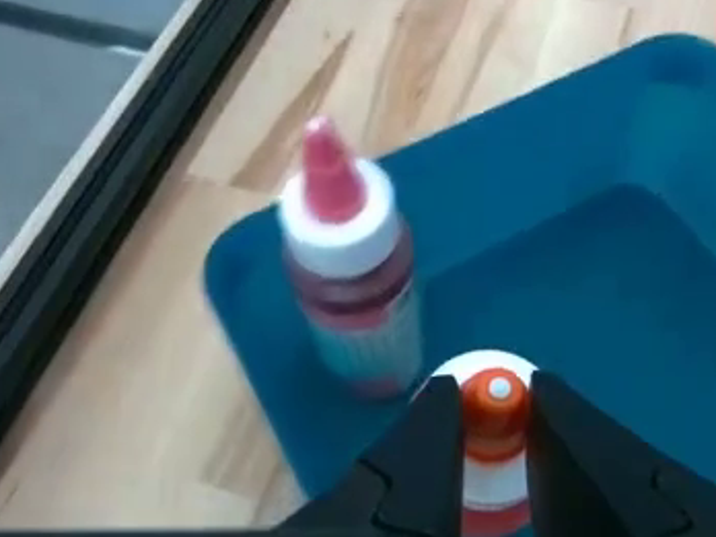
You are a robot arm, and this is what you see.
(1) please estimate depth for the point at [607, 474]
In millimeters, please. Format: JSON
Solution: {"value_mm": 68}
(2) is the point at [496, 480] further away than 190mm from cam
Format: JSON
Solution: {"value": false}
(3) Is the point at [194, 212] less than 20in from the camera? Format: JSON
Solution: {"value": true}
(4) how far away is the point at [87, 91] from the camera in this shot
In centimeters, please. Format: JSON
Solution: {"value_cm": 151}
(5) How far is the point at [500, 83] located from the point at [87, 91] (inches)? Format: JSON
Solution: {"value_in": 55}
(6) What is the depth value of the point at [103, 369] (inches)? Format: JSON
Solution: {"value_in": 10}
